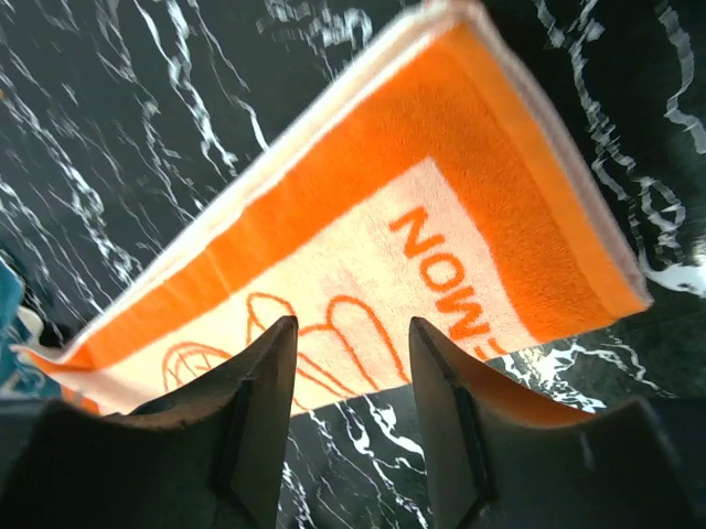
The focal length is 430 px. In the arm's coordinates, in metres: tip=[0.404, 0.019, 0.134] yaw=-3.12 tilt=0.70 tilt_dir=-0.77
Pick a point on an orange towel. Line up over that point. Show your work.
Orange towel: at (430, 192)
Spot straight below the gripper: (456, 237)
Error right in the image ≈ -0.015 m
Error up in the image ≈ 0.023 m
Image right, in the arm's axes = (cos(yaw), sin(yaw)) = (cos(-3.12), sin(-3.12)) = (-1.000, -0.022)
Image up, in the arm's axes = (-sin(yaw), cos(yaw)) = (0.022, -1.000)
Move = error right * image right + error up * image up = -0.015 * (-1.000, -0.022) + 0.023 * (0.022, -1.000) = (0.016, -0.023) m
Target = tip + move = (0.404, 0.019) + (0.016, -0.023) = (0.420, -0.004) m
Distance to move = sqrt(0.016^2 + (-0.023)^2) = 0.028 m
Lined up already (within 0.02 m)? 0.028 >= 0.02, so no
